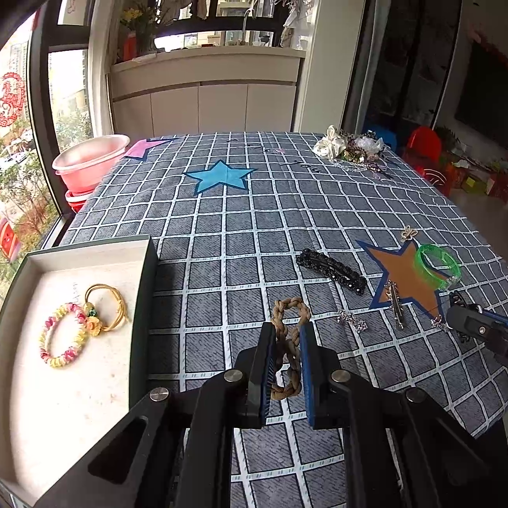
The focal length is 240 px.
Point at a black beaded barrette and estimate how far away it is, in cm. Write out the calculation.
Position in the image: (312, 260)
Endpoints: (300, 253), (365, 286)
Size in the image = √((365 − 300)² + (286 − 253)²) = 73 px
Real size ≈ 8.0 cm
Distance = focal length × real size ÷ size in the image = 240 × 8.0 ÷ 73 = 26.3 cm
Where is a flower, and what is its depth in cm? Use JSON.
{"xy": [93, 325], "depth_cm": 16.4}
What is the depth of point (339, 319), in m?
0.221
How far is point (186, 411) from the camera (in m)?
0.065
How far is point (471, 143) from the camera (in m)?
2.063
